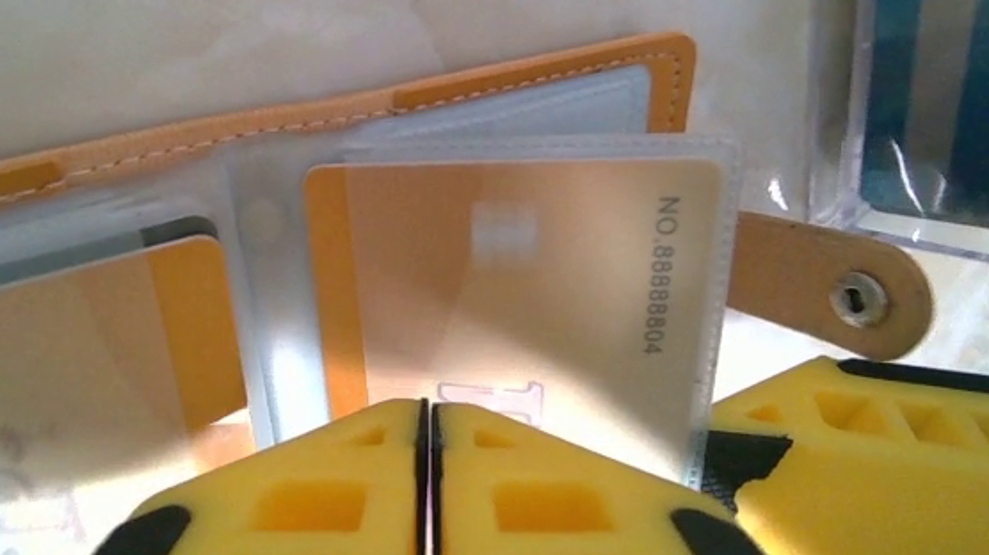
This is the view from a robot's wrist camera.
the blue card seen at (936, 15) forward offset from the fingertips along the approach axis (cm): 7
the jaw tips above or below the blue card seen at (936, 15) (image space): below
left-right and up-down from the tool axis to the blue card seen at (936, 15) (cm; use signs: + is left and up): [-10, 4]
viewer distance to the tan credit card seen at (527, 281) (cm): 9
